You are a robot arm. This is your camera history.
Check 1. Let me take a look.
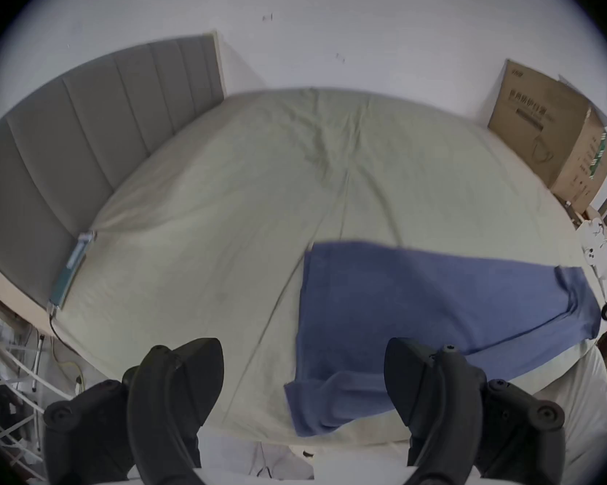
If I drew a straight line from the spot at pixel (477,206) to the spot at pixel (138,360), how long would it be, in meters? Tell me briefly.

Close to 0.554 m.

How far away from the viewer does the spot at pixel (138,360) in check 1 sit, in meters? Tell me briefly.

It's 0.151 m away.

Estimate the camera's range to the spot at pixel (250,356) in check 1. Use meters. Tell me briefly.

It's about 0.166 m away.

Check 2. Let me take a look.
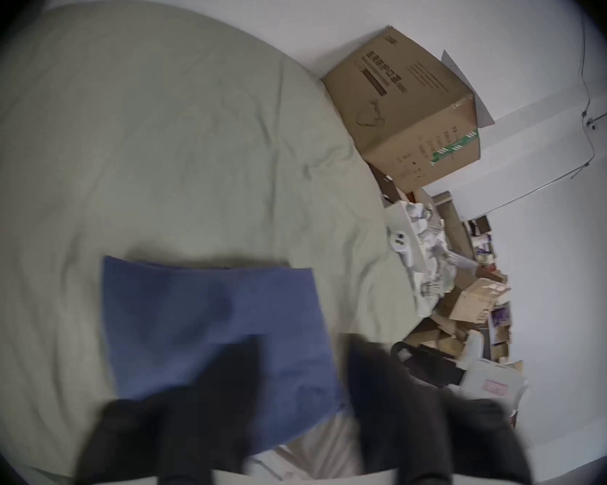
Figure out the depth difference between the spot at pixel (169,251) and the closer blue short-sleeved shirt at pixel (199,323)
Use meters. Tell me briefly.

Roughly 0.042 m farther from the camera.

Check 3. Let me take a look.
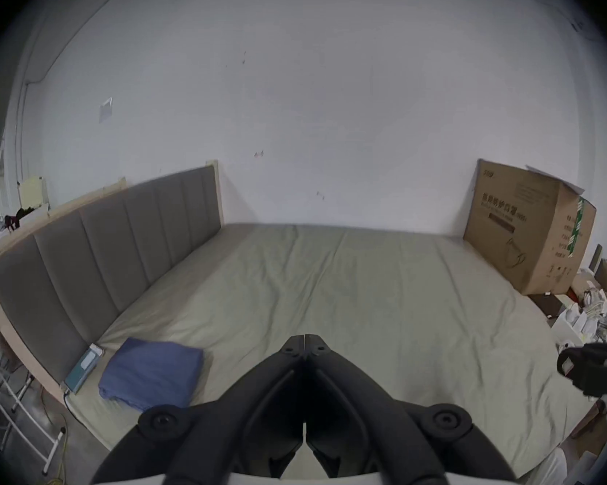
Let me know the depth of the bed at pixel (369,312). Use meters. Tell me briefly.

0.522 m.

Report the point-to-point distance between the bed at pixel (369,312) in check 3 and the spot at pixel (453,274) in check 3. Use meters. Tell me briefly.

Somewhere around 0.447 m.

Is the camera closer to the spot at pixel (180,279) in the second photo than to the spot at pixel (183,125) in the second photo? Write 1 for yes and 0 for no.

1

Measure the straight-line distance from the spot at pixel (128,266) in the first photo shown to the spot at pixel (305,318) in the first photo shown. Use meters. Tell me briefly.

approx 0.255 m

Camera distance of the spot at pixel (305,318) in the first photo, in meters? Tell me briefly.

Around 0.188 m.

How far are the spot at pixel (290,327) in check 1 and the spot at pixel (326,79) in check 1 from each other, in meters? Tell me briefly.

That's roughly 1.079 m.

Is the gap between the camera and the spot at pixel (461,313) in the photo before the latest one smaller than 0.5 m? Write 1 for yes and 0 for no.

0

